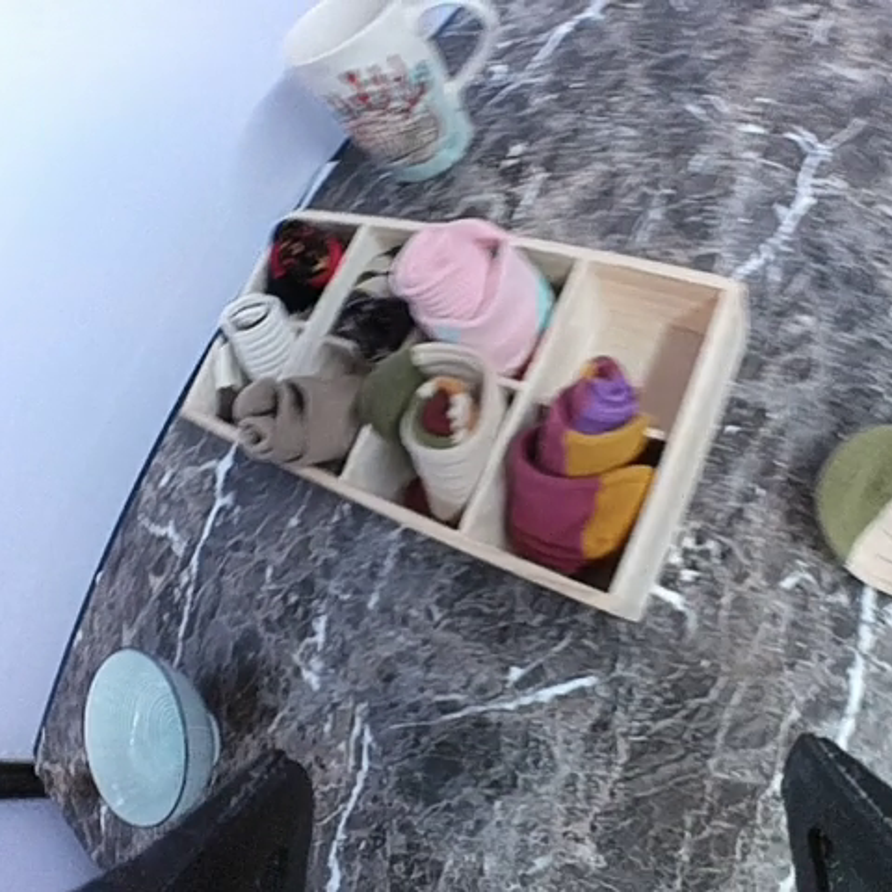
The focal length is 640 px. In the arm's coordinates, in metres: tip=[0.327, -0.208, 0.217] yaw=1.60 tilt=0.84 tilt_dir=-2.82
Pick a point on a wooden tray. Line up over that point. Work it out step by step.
Wooden tray: pixel (671, 324)
Spot straight below the gripper: (685, 716)
Gap right in the picture ≈ 0.011 m, after correcting for the viewing angle (in raw pixels, the point is left of the landing spot)
Gap up in the picture ≈ 0.199 m
Picture right, in the arm's axes = (cos(yaw), sin(yaw)) = (cos(1.60), sin(1.60)) = (-0.029, 1.000)
Picture up, in the arm's axes = (-sin(yaw), cos(yaw)) = (-1.000, -0.029)
Move = gap right × picture right + gap up × picture up = 0.011 × (-0.029, 1.000) + 0.199 × (-1.000, -0.029) = (-0.199, 0.005) m
Target = tip + move = (0.327, -0.208) + (-0.199, 0.005) = (0.128, -0.203) m
Distance to move = √((-0.199)² + 0.005²) = 0.199 m
Lined up before moving (within 0.02 m)? 0.199 ≥ 0.02, so no
